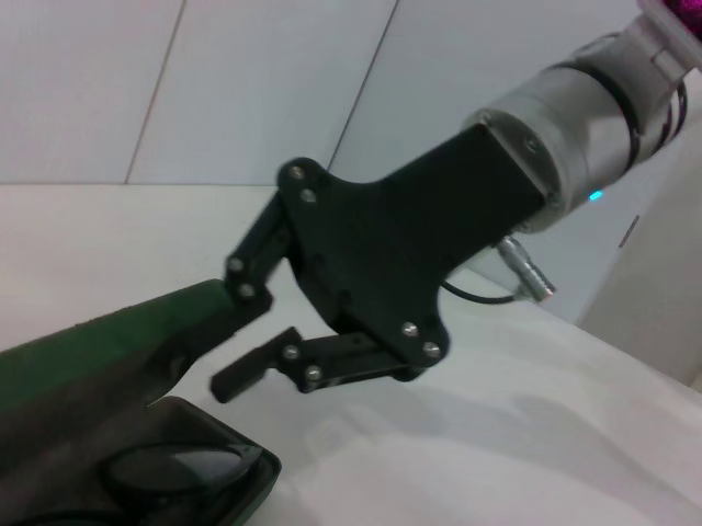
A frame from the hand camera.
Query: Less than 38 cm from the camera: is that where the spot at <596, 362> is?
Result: No
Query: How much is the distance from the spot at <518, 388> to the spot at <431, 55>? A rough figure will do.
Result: 48 cm
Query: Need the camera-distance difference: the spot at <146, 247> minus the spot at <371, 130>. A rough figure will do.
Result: -40 cm
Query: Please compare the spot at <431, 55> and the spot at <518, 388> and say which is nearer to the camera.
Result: The spot at <518, 388>
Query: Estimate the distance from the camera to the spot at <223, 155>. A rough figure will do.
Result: 71 cm
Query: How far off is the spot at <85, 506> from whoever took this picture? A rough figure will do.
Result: 24 cm
